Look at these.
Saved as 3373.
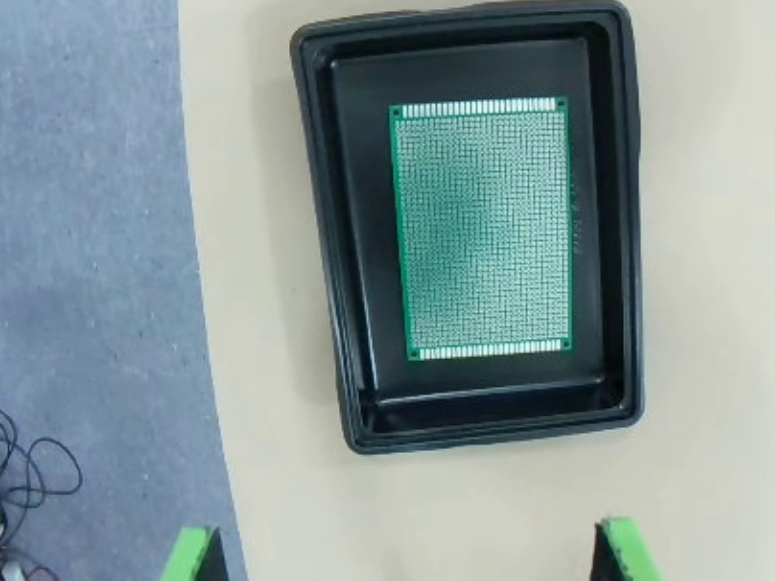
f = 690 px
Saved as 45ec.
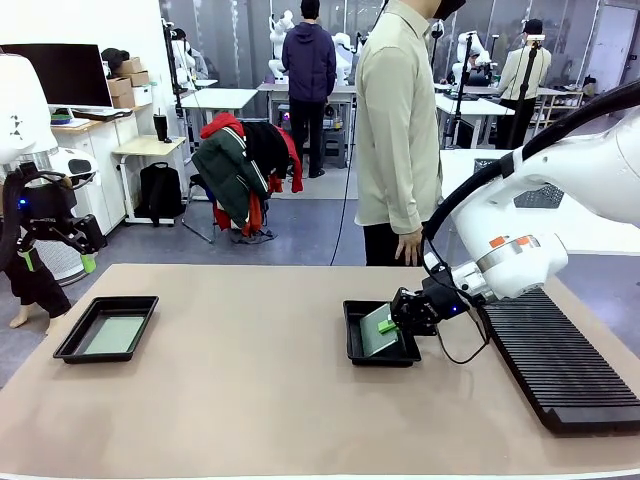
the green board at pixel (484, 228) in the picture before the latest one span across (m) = 0.081
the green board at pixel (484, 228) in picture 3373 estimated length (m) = 0.119
